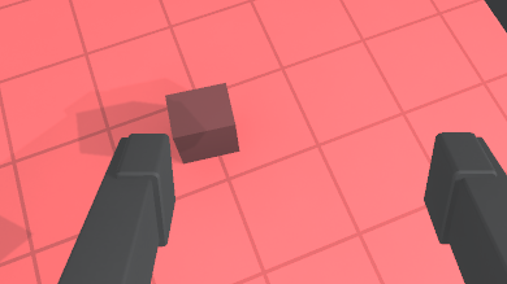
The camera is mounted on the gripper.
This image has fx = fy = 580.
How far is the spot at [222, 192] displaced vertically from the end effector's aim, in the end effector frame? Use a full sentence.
In the gripper frame, the vertical correction needed to align with the spot at [222, 192] is 7.1 cm down.

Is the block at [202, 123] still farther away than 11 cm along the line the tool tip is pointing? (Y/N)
N

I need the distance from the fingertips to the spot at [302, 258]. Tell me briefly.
Distance from the fingertips to the spot at [302, 258]: 10.1 cm.

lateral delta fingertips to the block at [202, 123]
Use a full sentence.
The left-right offset of the block at [202, 123] with respect to the end effector is 3.3 cm to the left.

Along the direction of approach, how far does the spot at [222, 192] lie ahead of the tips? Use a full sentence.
The axial distance from the jaws to the spot at [222, 192] is 7.6 cm.

